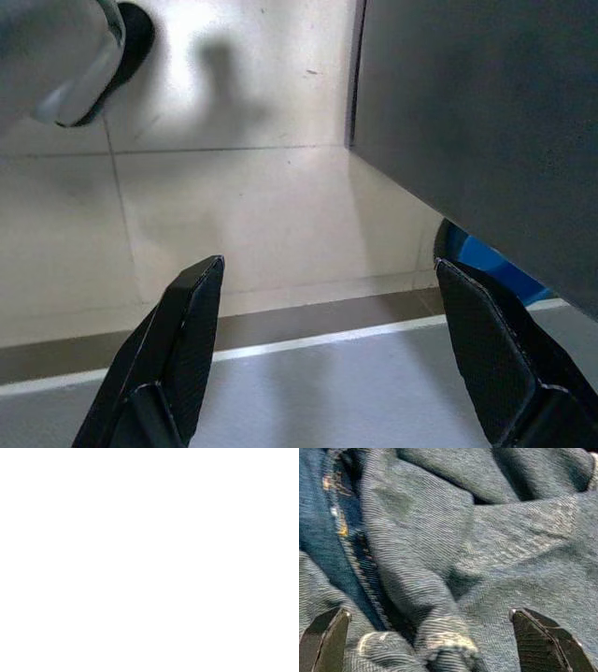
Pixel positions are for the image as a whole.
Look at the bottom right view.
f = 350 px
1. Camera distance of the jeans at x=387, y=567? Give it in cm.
12.9 cm
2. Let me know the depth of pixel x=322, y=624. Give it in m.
0.085 m
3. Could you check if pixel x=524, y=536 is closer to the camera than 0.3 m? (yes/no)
yes
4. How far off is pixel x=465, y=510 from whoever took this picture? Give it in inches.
6.4 in
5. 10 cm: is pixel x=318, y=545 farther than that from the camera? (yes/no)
yes
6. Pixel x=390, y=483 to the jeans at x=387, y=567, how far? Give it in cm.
4.0 cm
